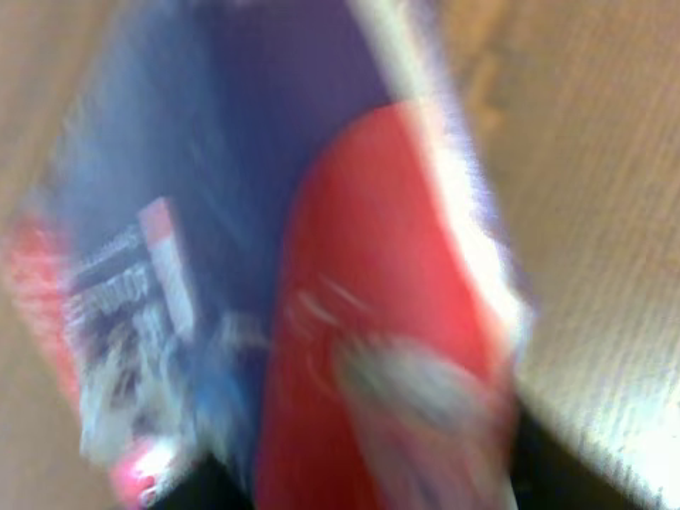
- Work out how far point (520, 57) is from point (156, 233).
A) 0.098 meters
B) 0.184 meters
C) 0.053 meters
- B) 0.184 meters
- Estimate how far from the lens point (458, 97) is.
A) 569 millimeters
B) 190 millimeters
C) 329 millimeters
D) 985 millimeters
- B) 190 millimeters
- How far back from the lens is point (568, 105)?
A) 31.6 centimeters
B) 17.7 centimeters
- B) 17.7 centimeters
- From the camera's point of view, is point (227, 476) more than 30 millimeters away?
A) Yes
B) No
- A) Yes
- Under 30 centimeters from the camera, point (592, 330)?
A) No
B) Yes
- B) Yes
